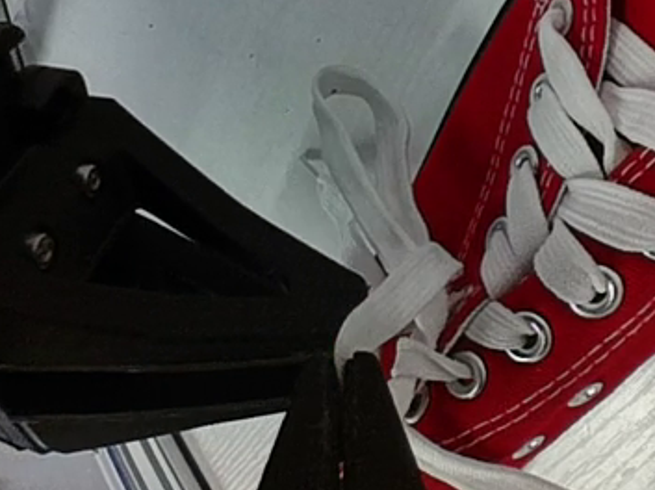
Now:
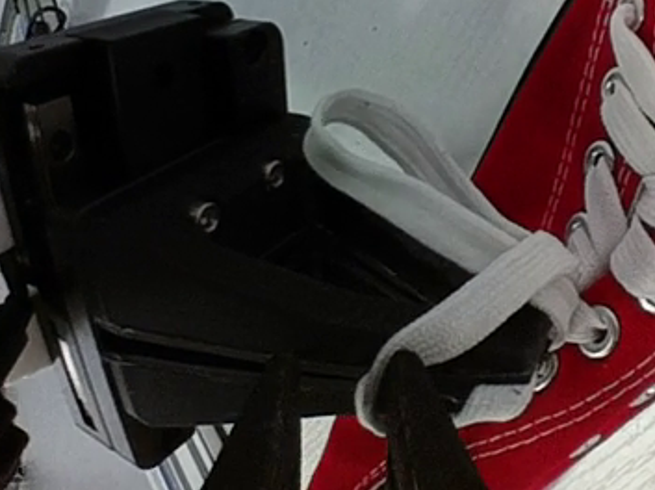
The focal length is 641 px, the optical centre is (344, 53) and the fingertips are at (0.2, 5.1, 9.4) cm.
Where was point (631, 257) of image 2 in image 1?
[557, 261]
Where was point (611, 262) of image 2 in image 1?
[535, 267]
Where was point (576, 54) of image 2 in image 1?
[508, 61]
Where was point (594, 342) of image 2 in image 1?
[523, 347]
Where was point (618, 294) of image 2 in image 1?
[546, 299]
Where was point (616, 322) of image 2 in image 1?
[547, 326]
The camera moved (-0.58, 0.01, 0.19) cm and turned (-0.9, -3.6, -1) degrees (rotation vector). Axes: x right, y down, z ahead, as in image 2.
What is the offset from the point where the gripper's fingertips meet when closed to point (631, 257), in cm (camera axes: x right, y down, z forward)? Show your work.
Match in image 1: (557, 261)
Lens distortion: too large to triangulate
Depth ≈ 10.5 cm
Right of the camera ≈ 5.2 cm
Down from the camera ≈ 3.7 cm
From the fingertips = (right, down, depth) - fingertips = (5.2, 3.7, 10.5) - (0.2, 5.1, 9.4) = (5.0, -1.4, 1.1) cm
Between the fingers? no
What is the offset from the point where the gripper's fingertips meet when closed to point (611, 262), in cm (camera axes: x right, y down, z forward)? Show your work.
Match in image 1: (535, 267)
Lens distortion: too large to triangulate
Depth ≈ 10.9 cm
Right of the camera ≈ 5.0 cm
Down from the camera ≈ 3.9 cm
From the fingertips = (right, down, depth) - fingertips = (5.0, 3.9, 10.9) - (0.2, 5.1, 9.4) = (4.8, -1.2, 1.5) cm
Between the fingers? no
